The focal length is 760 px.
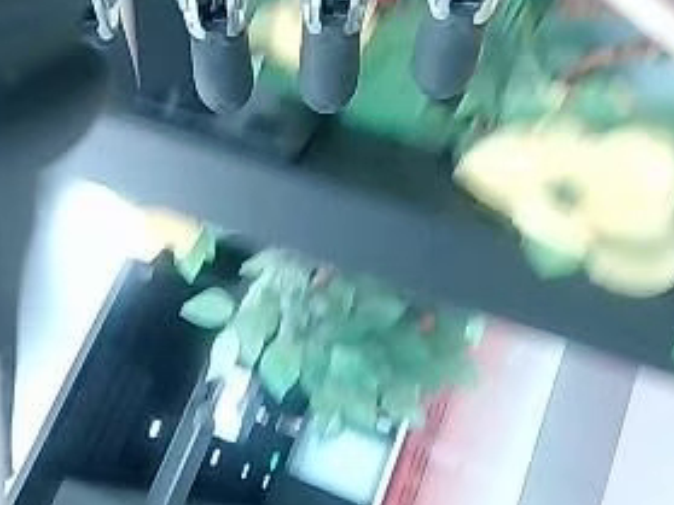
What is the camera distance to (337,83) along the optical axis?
186 millimetres

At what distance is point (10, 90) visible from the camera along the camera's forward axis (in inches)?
2.03

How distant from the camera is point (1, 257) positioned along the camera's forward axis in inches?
2.37

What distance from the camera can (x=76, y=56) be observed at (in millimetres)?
57

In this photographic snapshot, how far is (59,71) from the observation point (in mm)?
55
